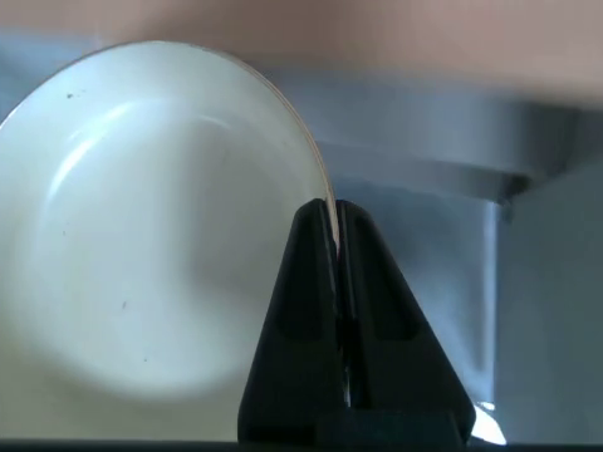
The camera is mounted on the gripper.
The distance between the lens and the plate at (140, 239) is 16.8 centimetres.
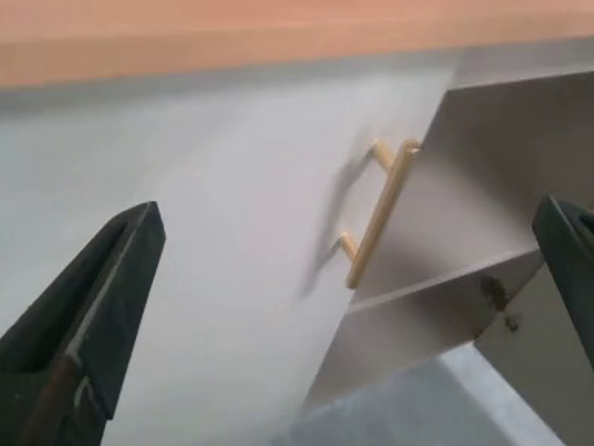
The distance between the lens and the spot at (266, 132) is 24.9 centimetres.
